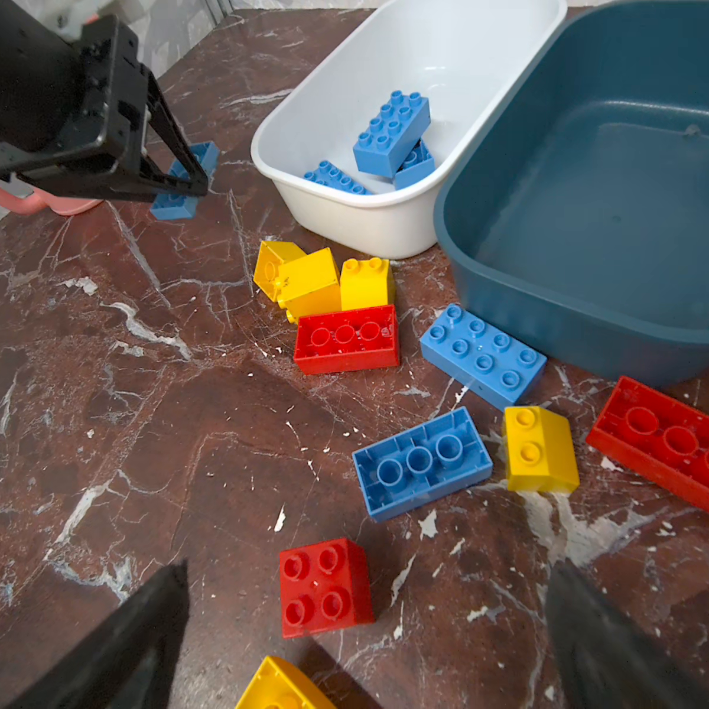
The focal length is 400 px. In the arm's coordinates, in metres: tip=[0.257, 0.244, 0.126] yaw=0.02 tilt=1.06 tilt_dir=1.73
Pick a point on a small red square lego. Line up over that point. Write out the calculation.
Small red square lego: pixel (326, 586)
Going straight down, the gripper lands at: (422, 610)
Error right in the picture ≈ -0.035 m
Error up in the picture ≈ 0.006 m
Picture right, in the arm's axes = (cos(yaw), sin(yaw)) = (cos(0.02), sin(0.02)) = (1.000, 0.020)
Picture up, in the arm's axes = (-sin(yaw), cos(yaw)) = (-0.020, 1.000)
Move = error right × picture right + error up × picture up = -0.035 × (1.000, 0.020) + 0.006 × (-0.020, 1.000) = (-0.035, 0.005) m
Target = tip + move = (0.257, 0.244) + (-0.035, 0.005) = (0.222, 0.249) m
Distance to move = √((-0.035)² + 0.005²) = 0.035 m
Lined up before moving (within 0.02 m)? 0.035 ≥ 0.02, so no
